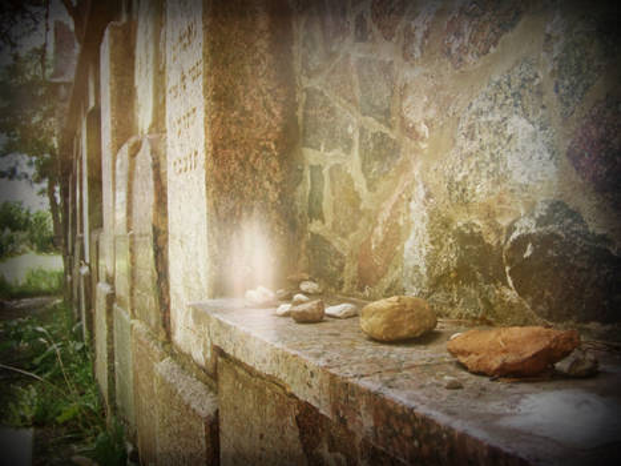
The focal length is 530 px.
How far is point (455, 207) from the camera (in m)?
0.575
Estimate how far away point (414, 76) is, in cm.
61.3
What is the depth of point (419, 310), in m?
0.526
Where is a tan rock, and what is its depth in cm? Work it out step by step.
Location: (512, 349)
Opposite edges: (451, 353), (579, 344)
Size in the image = √((579 - 451)² + (353 - 344)²) = 128 px
True size ≈ 10.5 cm
Distance = focal length × true size / size in the image = 530 × 10.5 / 128 = 43.5 cm
